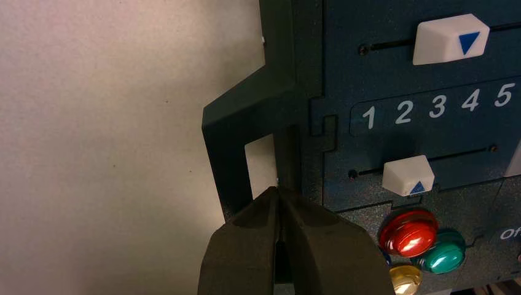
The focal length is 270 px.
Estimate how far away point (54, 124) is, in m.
0.172
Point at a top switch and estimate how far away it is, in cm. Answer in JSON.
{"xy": [451, 37], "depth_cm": 8.5}
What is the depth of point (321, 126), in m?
0.108
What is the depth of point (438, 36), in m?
0.088
